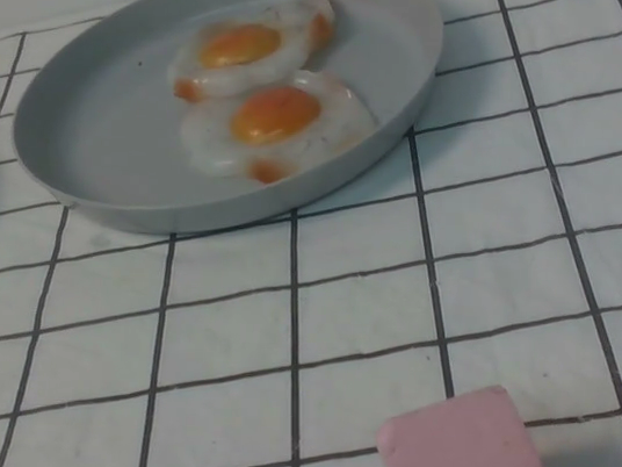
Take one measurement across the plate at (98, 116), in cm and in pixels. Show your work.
True size ≈ 18.3 cm
Edges: (22, 164), (441, 30)
Size in pixels = √((441 - 22)² + (164 - 30)²) = 440 px
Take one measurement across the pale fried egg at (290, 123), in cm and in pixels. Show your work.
True size ≈ 7.4 cm
Edges: (189, 157), (361, 101)
Size in pixels = √((361 - 189)² + (157 - 101)²) = 181 px
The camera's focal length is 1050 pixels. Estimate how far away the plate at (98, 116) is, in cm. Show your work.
Distance = focal length × true size / size in pixels = 1050 × 18.3 / 440 = 43.7 cm
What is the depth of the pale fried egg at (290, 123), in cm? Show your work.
Distance = focal length × true size / size in pixels = 1050 × 7.4 / 181 = 42.9 cm
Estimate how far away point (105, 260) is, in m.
0.404
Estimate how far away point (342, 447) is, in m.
0.314
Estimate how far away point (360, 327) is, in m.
0.348
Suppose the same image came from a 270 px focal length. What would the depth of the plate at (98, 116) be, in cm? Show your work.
Distance = focal length × true size / size in pixels = 270 × 18.3 / 440 = 11.2 cm
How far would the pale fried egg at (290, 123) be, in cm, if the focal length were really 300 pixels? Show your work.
Distance = focal length × true size / size in pixels = 300 × 7.4 / 181 = 12.3 cm
